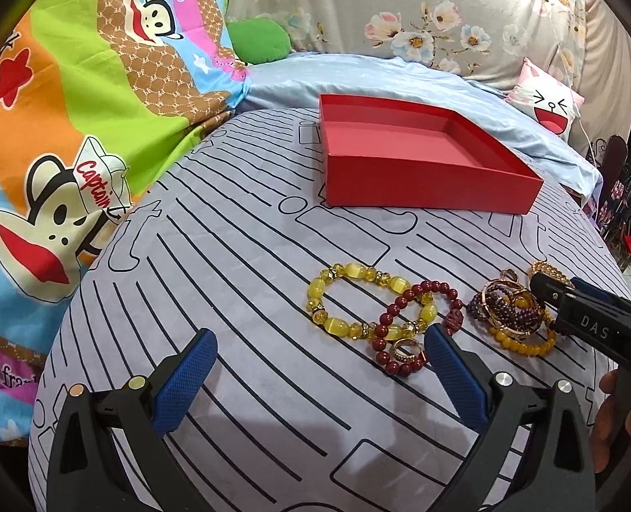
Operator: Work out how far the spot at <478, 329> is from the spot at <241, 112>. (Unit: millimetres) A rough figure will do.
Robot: Approximately 608 mm.
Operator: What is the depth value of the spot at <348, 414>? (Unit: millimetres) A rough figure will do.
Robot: It's 110 mm away.
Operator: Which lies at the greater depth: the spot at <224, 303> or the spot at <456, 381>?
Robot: The spot at <224, 303> sits farther back.
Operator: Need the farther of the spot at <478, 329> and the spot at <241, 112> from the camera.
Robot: The spot at <241, 112>.
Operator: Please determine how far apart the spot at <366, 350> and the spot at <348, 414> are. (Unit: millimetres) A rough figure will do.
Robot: 39 mm
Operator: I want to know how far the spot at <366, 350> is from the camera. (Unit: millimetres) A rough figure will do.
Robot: 135 mm.
